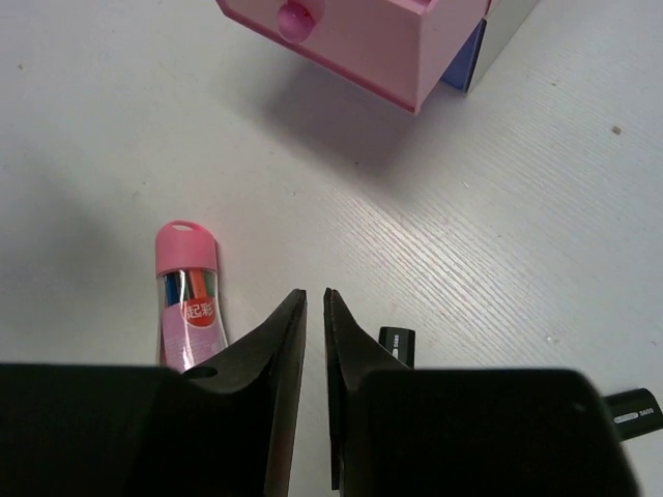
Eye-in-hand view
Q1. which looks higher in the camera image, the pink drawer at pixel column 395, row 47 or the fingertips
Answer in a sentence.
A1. The pink drawer at pixel column 395, row 47 is higher in the camera image.

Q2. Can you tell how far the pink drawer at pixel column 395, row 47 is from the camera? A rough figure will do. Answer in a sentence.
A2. The distance between the lens and the pink drawer is 18 centimeters.

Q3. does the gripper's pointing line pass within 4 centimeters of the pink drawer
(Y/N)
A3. N

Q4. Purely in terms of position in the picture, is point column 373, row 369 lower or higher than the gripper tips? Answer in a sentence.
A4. Point column 373, row 369 is lower in the picture.

